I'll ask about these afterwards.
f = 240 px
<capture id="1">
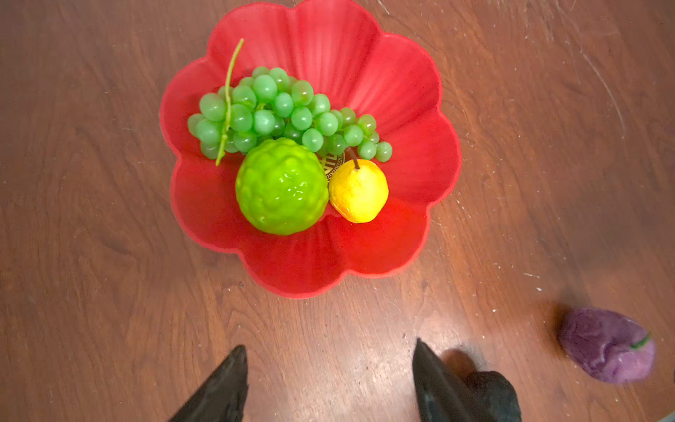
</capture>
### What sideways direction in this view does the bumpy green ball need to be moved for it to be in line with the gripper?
right

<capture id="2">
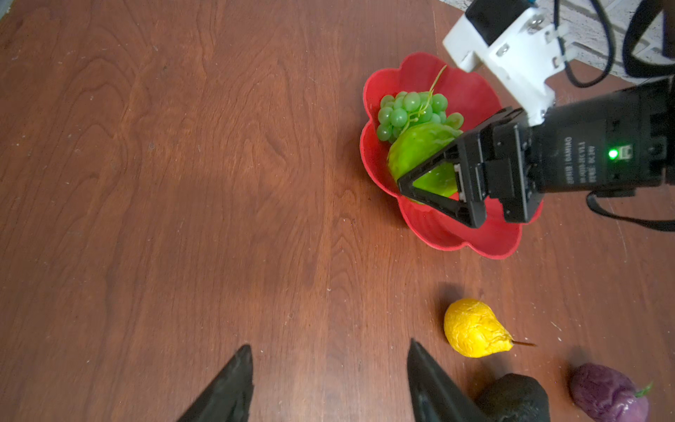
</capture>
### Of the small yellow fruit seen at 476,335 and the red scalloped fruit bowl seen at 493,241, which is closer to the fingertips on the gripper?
the small yellow fruit

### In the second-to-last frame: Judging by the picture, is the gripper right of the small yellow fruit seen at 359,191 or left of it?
left

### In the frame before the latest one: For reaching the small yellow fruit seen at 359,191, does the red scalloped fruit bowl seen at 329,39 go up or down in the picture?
down

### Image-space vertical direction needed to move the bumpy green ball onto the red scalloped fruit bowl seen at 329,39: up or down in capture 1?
up

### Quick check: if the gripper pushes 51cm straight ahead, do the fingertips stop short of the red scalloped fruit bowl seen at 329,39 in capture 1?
no

